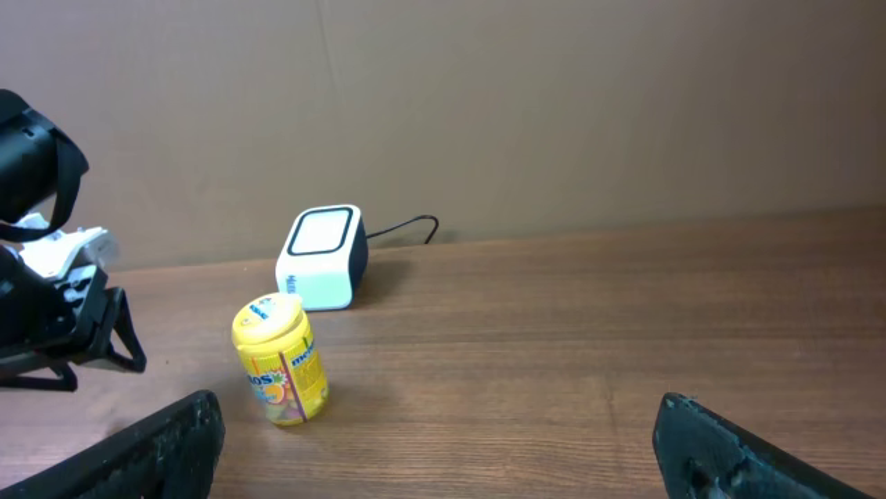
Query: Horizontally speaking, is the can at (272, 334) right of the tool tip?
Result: No.
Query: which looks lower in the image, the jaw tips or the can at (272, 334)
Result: The jaw tips.
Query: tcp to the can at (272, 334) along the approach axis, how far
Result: Approx. 19.8 centimetres.
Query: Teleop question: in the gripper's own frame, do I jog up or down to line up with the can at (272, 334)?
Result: Down.
